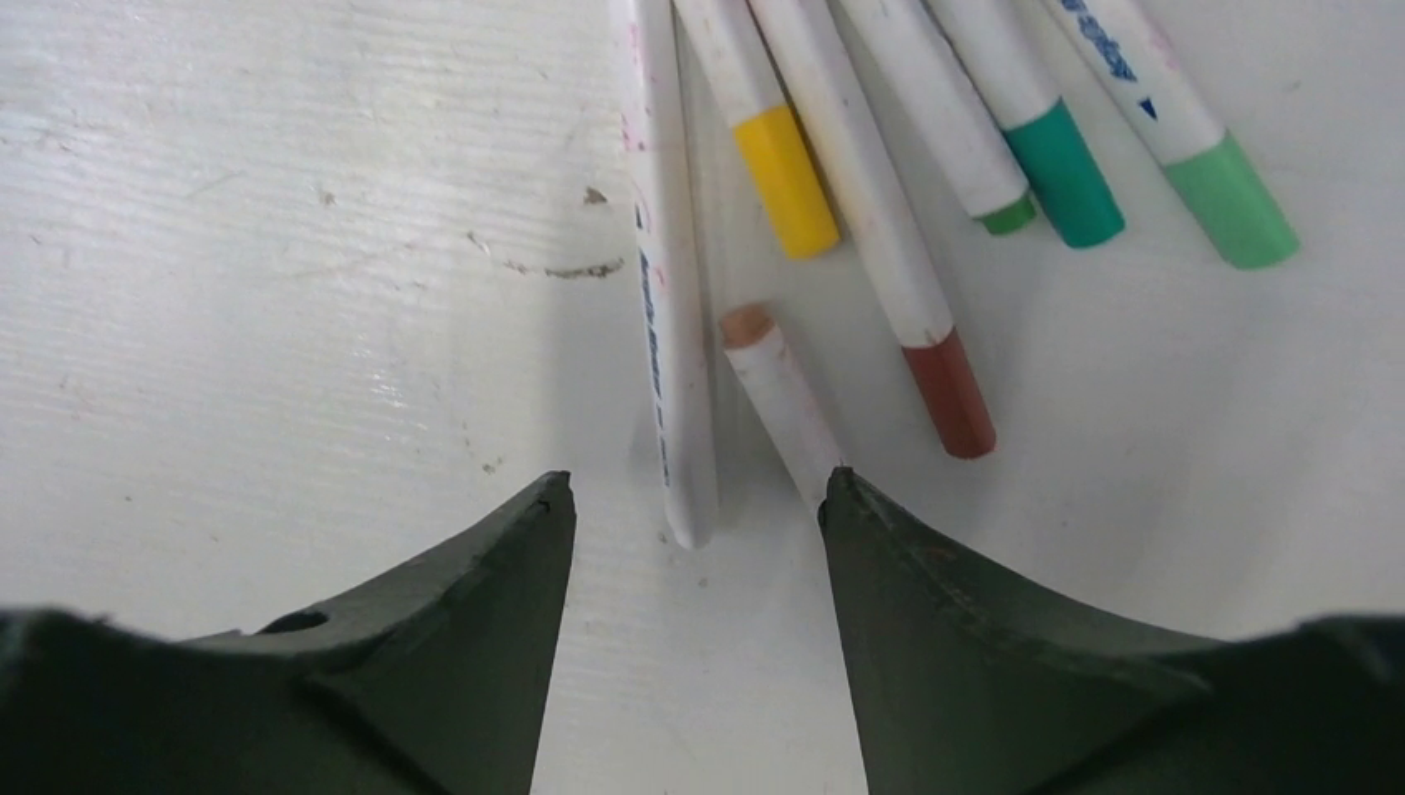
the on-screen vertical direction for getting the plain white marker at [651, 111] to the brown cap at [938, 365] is down
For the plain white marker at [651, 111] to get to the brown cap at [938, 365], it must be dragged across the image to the right.
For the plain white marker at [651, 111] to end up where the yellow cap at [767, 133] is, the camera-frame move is 2cm to the right, 0cm down and 0cm back.
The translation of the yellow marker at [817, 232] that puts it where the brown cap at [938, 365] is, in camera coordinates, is 3cm to the right, 3cm down and 1cm forward.
